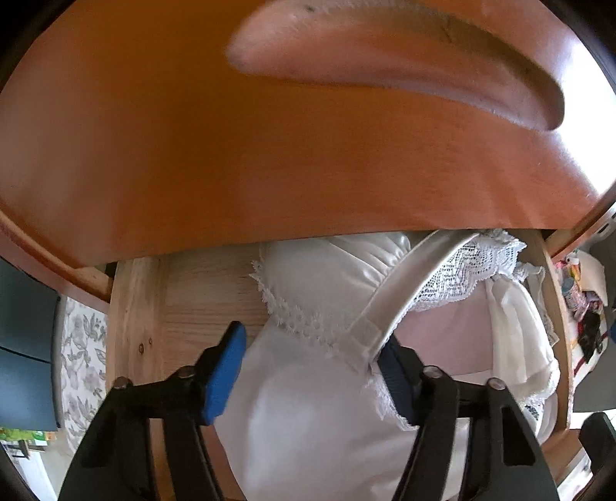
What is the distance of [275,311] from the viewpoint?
5.23 inches

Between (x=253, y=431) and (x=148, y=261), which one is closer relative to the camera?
(x=253, y=431)

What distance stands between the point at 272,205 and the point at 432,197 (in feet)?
0.184

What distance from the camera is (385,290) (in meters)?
0.102

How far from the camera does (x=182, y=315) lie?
182mm

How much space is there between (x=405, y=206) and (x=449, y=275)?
5.3 centimetres

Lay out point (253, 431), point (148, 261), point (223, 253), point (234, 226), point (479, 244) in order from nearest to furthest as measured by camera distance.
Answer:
point (234, 226) → point (479, 244) → point (253, 431) → point (148, 261) → point (223, 253)

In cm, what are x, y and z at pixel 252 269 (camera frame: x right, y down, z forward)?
(-4.6, 0.4, 19.8)

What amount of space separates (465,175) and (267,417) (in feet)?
0.564

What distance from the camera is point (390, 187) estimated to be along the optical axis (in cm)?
6.9

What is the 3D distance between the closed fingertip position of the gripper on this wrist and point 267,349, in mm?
47

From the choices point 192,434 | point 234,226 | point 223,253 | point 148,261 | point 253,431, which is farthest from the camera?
point 223,253

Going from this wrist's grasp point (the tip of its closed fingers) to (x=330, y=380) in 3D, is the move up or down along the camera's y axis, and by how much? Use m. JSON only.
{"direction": "down", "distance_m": 0.043}

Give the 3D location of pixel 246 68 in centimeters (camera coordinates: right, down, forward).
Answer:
(-1.2, -4.0, 3.5)

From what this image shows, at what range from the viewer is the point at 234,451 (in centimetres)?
12.4

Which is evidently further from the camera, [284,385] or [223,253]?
[223,253]

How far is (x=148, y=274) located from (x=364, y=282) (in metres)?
0.167

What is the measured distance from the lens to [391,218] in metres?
0.084

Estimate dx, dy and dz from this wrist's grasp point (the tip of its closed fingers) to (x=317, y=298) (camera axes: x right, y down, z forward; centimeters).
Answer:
(0.6, -1.9, -1.6)

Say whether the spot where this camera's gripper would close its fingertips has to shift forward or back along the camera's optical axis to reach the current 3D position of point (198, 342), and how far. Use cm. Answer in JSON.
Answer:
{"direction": "forward", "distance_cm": 4.3}

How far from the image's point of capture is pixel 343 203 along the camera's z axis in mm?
75

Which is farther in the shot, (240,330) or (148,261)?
(148,261)

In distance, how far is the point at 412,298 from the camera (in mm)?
95

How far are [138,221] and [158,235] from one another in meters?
0.012

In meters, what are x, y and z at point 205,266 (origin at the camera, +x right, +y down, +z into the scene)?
(-0.091, 0.001, 0.200)

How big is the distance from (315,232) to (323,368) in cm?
10.1

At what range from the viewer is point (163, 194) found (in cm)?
6.3
